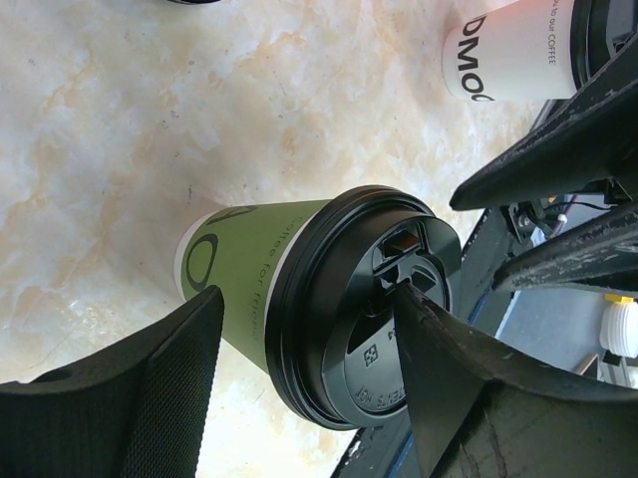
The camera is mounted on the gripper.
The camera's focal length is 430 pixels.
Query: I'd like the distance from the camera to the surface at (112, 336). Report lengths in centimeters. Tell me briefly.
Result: The surface at (112, 336) has a depth from the camera of 20.3 cm.
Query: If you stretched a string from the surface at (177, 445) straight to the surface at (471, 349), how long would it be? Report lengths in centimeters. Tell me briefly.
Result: Between the surface at (177, 445) and the surface at (471, 349), the distance is 6.8 cm.
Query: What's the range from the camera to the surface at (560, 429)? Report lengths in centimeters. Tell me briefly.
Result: The surface at (560, 429) has a depth from the camera of 5.2 cm.
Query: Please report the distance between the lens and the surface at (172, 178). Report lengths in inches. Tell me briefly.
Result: Seen from the camera, the surface at (172, 178) lies at a depth of 8.5 in.
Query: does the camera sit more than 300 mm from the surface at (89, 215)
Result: No.
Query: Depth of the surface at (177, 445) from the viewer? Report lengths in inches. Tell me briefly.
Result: Along the camera's viewing axis, the surface at (177, 445) is 3.8 in out.
